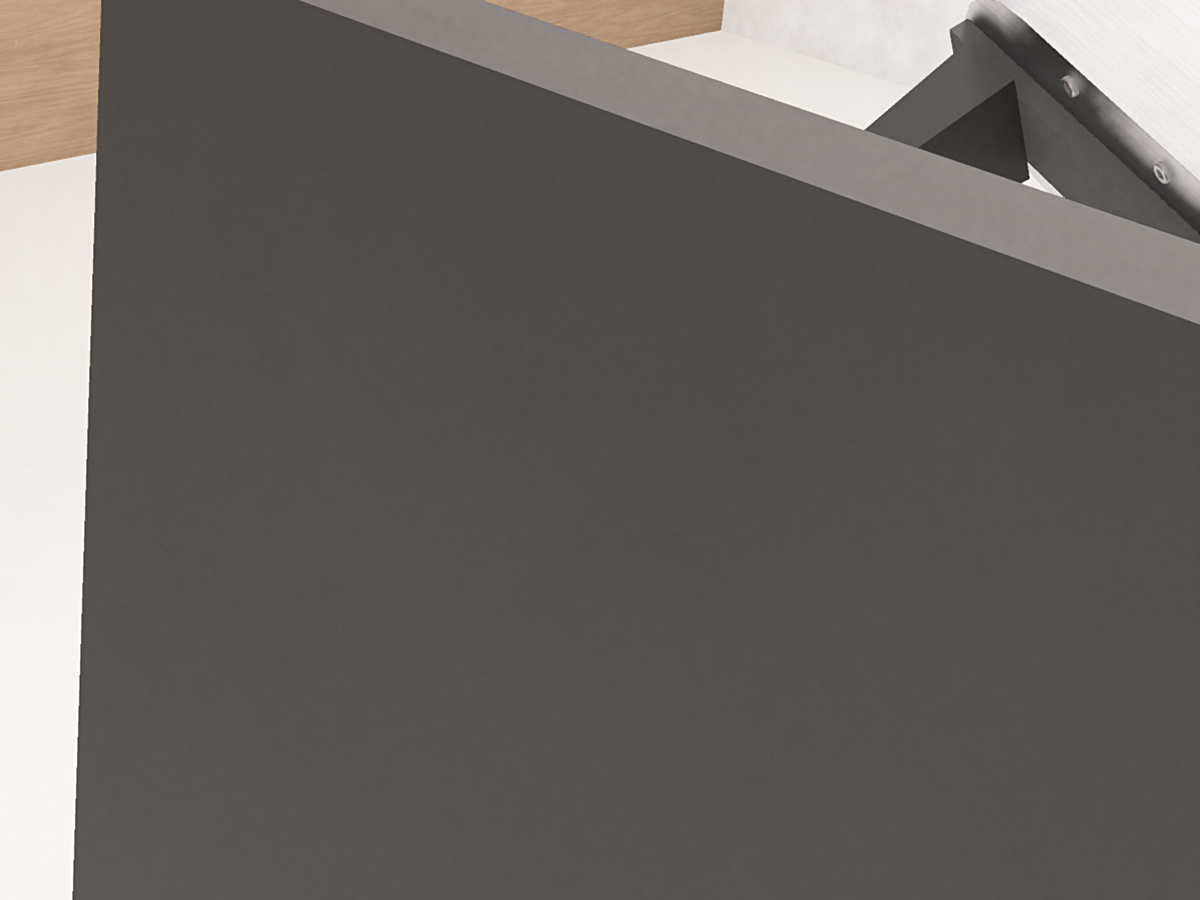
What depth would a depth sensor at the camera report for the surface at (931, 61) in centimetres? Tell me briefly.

430.9 cm or so.

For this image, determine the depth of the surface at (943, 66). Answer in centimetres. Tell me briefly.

Estimated at 66.4 cm.

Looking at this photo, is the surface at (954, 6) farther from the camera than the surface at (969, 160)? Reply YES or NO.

YES

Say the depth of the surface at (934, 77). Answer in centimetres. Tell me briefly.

Somewhere near 66.3 cm.

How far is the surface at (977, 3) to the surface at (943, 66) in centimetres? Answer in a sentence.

It's about 1.8 cm.

